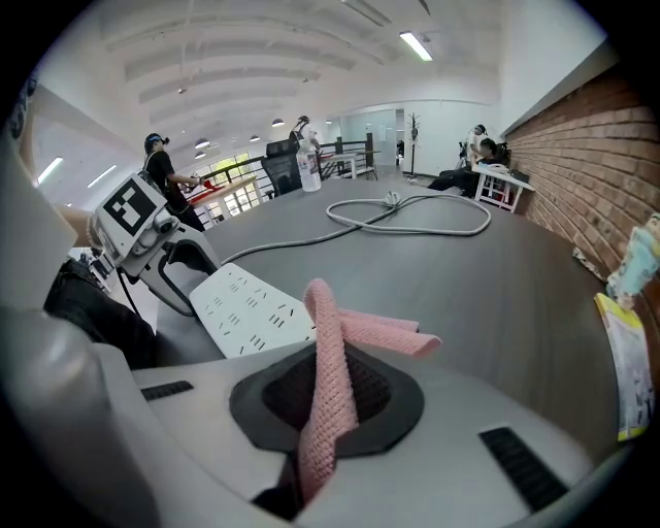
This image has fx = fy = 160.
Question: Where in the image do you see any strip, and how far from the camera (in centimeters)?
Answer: <253, 307>, 15.0 centimeters

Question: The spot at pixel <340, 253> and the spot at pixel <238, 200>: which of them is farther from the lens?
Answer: The spot at pixel <238, 200>, by depth.

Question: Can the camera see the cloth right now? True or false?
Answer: true

